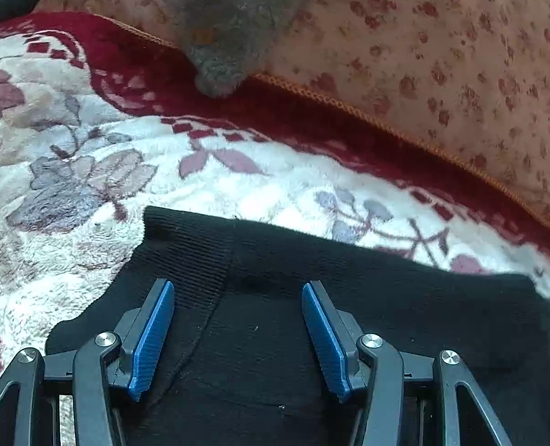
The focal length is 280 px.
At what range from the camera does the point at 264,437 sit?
81 millimetres

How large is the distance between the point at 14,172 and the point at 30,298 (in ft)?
0.482

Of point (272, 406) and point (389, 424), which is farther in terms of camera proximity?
point (272, 406)

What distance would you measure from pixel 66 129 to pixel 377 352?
324 mm

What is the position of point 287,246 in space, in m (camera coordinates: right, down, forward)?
(0.007, 0.012, 0.145)

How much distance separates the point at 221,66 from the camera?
0.975 feet

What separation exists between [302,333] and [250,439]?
5.3 centimetres

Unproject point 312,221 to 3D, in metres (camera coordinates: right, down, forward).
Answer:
(0.026, -0.001, 0.189)

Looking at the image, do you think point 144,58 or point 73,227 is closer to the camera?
point 73,227

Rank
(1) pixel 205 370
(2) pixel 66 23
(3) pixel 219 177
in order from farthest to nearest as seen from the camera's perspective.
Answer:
(2) pixel 66 23 > (3) pixel 219 177 > (1) pixel 205 370

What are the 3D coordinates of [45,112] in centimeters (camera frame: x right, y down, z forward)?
(-23.8, -12.0, 20.8)

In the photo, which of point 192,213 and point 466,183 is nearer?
point 192,213

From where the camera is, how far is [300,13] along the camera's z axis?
0.300 meters

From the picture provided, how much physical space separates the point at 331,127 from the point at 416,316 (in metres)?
0.260

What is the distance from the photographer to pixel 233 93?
0.319m

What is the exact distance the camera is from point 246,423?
0.085 meters

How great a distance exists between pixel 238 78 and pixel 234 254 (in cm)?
25.9

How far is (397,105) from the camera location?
325 millimetres

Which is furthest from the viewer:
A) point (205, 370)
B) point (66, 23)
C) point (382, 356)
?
point (66, 23)

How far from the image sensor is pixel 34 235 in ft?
0.457

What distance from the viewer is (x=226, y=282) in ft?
0.428

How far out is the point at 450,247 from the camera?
21.7 cm

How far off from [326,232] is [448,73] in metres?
0.329
